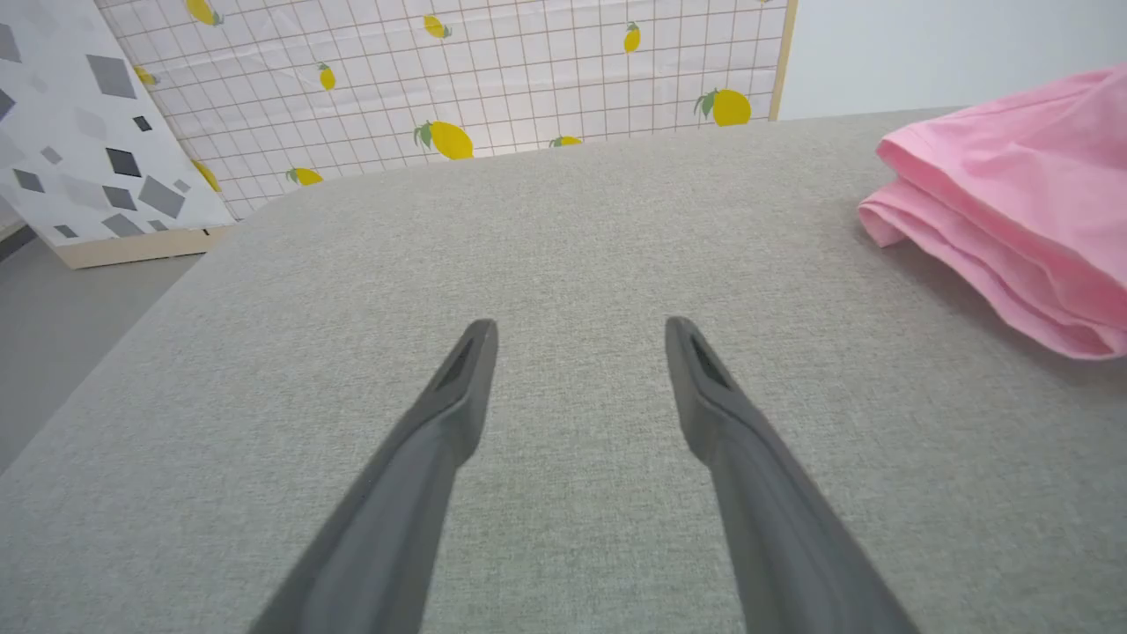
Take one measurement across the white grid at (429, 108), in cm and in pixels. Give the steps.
True size ≈ 126.1 cm
Opposite edges: (159, 108), (769, 108)
Size in the image = 769 − 159 = 610 px
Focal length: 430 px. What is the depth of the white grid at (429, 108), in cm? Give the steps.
Distance = focal length × true size / size in the image = 430 × 126.1 / 610 = 88.9 cm
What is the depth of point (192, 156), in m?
0.920
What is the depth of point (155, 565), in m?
0.168
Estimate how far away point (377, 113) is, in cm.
87.5
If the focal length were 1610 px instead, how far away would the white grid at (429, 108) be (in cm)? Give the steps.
Distance = focal length × true size / size in the image = 1610 × 126.1 / 610 = 332.8 cm
